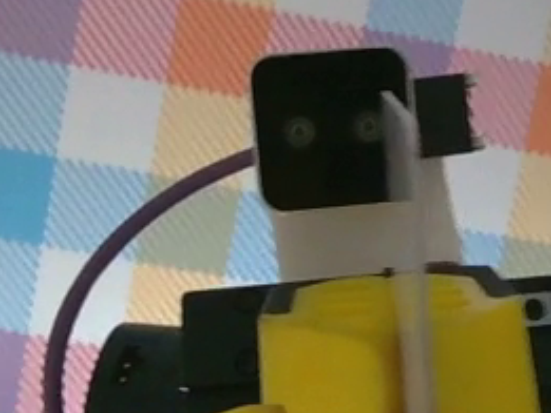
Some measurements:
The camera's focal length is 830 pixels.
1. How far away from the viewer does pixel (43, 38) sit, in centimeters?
Its depth is about 81.2 cm.
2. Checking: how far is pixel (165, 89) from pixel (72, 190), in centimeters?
That's roughly 13.1 cm.
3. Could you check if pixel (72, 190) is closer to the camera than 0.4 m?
No
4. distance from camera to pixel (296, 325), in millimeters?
146 mm from the camera.
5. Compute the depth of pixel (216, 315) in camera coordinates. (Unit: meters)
Roughly 0.212 m.
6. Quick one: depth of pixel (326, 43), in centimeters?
That's 79.6 cm.
